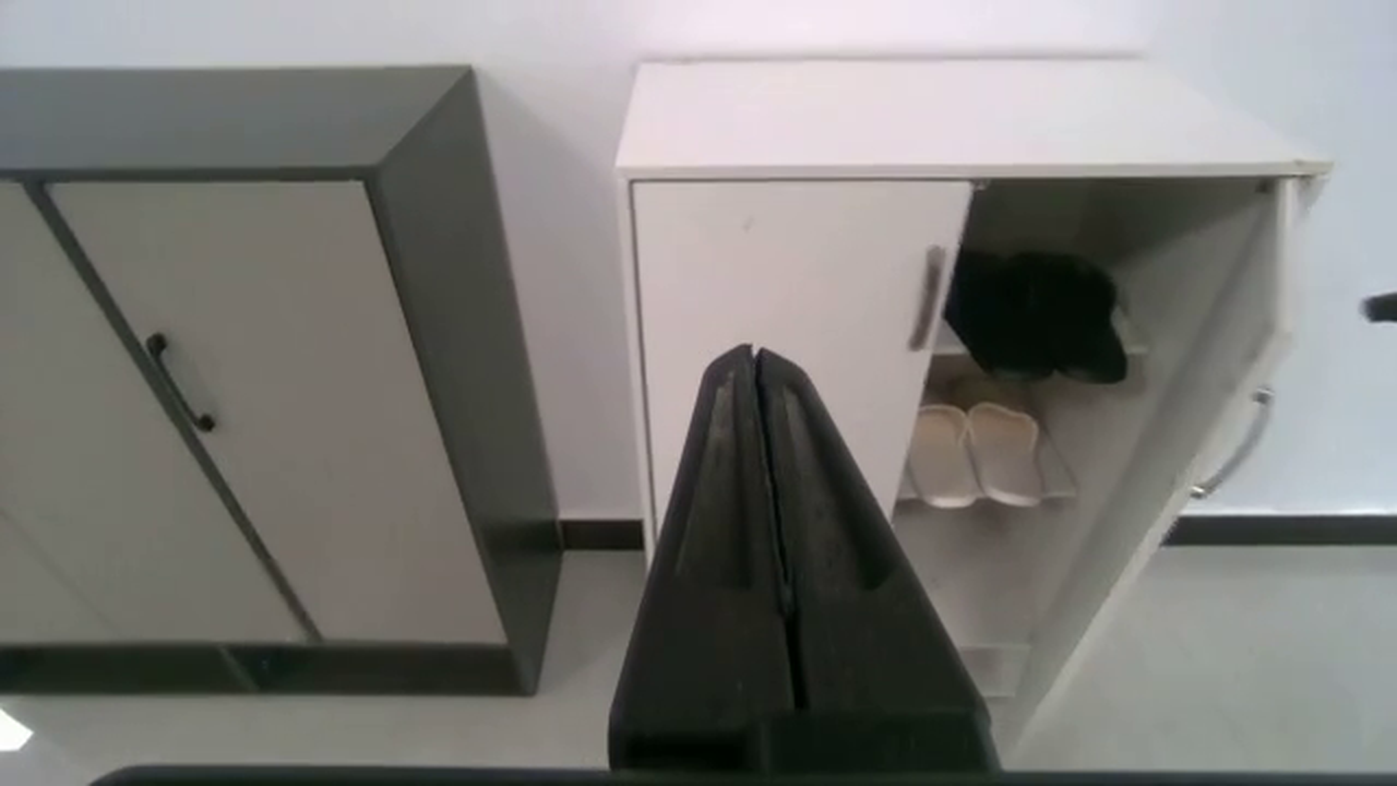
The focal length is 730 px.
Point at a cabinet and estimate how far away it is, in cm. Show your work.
Location: (917, 121)
Endpoints: (620, 144), (1202, 472)
Apparent span = sqrt((1202 - 620)**2 + (472 - 144)**2) = 668 px
Actual span ~ 51.3 cm
Distance from the camera = focal length * actual span / apparent span = 730 * 51.3 / 668 = 56.1 cm
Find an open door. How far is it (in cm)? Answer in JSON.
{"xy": [1192, 457], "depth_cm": 58.0}
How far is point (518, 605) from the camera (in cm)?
83.5
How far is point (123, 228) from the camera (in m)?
0.506
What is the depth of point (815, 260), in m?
0.507
